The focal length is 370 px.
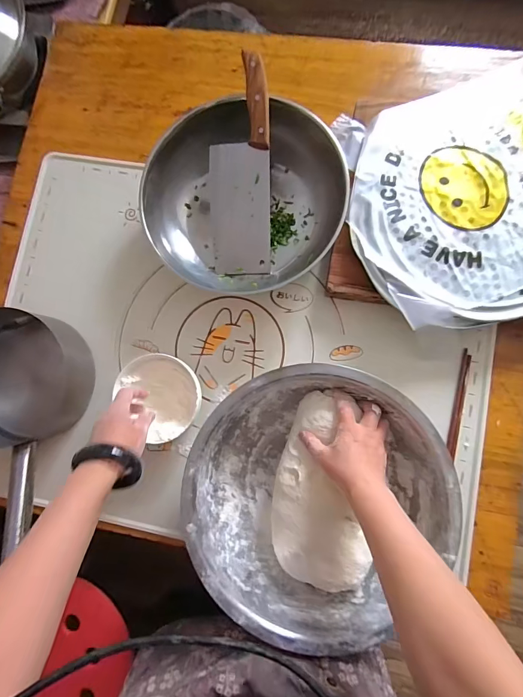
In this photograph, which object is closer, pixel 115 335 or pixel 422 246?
pixel 422 246

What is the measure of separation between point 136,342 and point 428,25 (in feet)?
4.704

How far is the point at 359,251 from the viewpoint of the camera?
1.764ft

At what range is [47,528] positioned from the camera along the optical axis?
0.328 m

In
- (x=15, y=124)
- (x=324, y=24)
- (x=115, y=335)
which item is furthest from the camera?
(x=324, y=24)

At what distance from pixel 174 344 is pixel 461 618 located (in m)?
0.489

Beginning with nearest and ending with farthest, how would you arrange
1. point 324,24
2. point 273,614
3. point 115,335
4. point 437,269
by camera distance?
point 273,614
point 437,269
point 115,335
point 324,24

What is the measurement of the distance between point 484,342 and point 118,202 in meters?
0.646

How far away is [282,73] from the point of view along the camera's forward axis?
64.6 cm

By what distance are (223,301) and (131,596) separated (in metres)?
0.606

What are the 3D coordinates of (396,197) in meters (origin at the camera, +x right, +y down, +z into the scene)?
(0.199, -0.223, 0.539)

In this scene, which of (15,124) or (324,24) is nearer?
(15,124)

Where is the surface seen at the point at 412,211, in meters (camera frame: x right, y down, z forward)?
(0.222, -0.202, 0.536)

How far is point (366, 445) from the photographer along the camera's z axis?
18.11 inches

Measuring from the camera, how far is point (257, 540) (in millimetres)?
540

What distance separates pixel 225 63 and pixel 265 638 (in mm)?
906

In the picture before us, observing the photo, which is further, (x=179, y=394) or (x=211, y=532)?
(x=179, y=394)

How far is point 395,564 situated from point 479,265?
1.341ft

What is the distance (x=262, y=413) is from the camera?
563 millimetres

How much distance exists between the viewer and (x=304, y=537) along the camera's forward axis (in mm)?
475

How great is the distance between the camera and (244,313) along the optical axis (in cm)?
59.7

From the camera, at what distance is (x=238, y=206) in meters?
0.579

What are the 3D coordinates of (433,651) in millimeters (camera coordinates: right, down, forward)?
(135, 239, 287)
